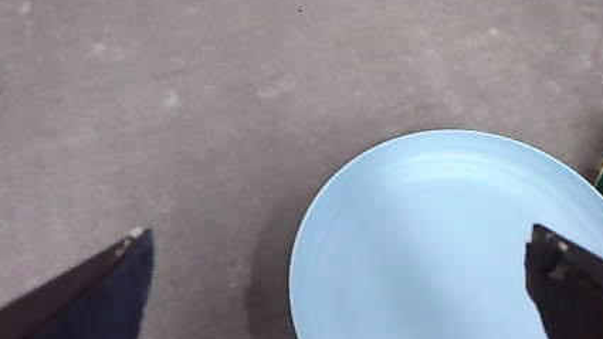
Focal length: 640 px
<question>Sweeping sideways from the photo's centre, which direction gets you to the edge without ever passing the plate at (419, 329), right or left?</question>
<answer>Left</answer>
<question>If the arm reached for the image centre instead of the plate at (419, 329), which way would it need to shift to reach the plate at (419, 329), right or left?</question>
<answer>Right</answer>
